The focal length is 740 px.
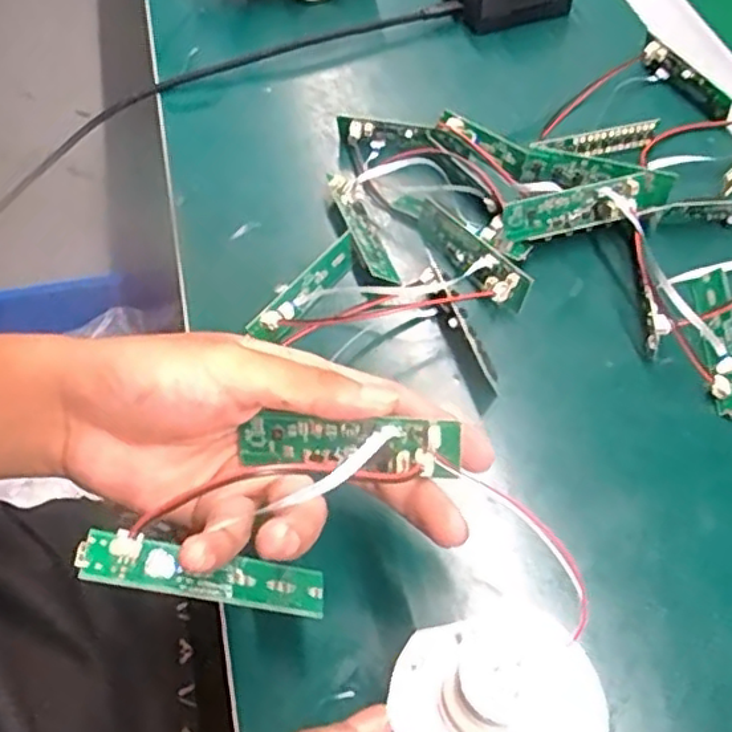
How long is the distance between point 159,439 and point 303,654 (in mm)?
105

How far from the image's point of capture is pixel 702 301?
0.38 meters

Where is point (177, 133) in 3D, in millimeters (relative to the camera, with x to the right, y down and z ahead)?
(-123, -152, 485)

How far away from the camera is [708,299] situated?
380 millimetres

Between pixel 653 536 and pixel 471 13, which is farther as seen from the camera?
pixel 471 13

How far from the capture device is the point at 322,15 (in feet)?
1.84

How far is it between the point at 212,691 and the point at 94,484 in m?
0.17

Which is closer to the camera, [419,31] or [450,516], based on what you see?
[450,516]

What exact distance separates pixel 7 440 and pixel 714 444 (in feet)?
1.00

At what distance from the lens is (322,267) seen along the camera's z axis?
402 mm

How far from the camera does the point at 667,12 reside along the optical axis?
1.741ft

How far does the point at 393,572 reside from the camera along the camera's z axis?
323 millimetres

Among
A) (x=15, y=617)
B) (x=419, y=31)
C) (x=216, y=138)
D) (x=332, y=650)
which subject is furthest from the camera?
(x=419, y=31)

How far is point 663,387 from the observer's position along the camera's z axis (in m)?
0.36

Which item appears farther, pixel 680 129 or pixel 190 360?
pixel 680 129

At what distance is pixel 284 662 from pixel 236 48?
0.43 m

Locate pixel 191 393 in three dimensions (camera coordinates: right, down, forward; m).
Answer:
(-0.060, 0.009, 0.255)

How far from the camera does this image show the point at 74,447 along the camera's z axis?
0.28 meters

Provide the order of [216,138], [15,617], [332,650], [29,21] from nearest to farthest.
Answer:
[332,650] → [15,617] → [216,138] → [29,21]

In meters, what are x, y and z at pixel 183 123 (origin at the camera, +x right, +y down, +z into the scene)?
(-0.120, -0.159, 0.487)

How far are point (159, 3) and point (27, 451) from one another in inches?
16.69

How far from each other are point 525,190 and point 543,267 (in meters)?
0.04

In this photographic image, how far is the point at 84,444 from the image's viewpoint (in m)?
0.28
